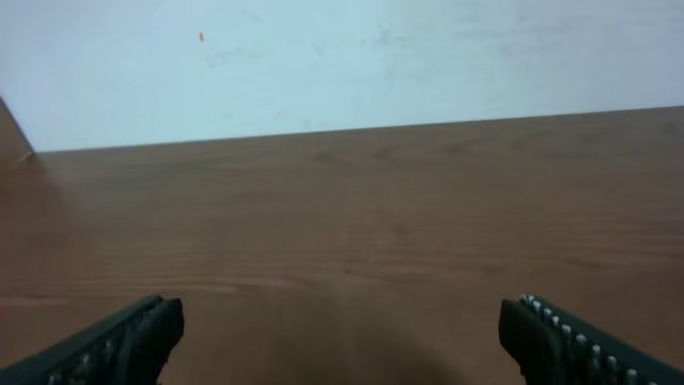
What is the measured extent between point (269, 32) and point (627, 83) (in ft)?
1.953

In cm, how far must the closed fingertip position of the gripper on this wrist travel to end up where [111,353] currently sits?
5.3

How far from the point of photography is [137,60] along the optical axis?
21.28 inches

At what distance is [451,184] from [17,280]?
48.1 cm

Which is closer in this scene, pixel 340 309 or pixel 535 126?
pixel 340 309

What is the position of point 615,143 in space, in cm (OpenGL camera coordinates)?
(39.3, 7.1, -50.0)

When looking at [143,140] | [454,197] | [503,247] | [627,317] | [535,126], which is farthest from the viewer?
[143,140]

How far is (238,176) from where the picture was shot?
491 millimetres

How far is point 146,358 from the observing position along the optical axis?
0.084 m

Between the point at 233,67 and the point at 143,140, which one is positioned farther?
the point at 143,140

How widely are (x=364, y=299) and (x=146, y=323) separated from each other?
0.231 m

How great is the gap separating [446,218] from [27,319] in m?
0.408

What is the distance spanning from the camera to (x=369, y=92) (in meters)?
0.576

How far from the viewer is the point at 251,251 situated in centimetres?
35.8

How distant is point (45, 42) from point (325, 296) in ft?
1.924

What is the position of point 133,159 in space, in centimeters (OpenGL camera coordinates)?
(-34.5, 5.4, -56.2)

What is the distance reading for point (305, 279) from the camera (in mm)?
321

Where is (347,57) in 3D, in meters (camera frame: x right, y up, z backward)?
(0.005, 0.213, -0.545)

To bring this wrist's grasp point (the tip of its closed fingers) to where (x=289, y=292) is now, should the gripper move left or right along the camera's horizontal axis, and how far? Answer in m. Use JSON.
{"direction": "left", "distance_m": 0.048}

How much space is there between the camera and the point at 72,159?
0.578 meters

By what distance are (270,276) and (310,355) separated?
0.092m

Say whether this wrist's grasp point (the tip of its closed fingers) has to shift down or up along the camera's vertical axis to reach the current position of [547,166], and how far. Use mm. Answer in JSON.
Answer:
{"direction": "up", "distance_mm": 69}

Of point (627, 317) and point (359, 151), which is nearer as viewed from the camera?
point (627, 317)

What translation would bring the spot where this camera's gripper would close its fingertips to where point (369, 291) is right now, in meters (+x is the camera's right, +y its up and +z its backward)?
(0.023, -0.052, -0.209)

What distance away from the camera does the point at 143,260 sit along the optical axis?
0.358 metres

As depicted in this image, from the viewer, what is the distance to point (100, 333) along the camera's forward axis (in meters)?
0.070

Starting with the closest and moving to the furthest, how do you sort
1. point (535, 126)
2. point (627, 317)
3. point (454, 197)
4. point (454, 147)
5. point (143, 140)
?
point (627, 317) → point (454, 197) → point (454, 147) → point (535, 126) → point (143, 140)
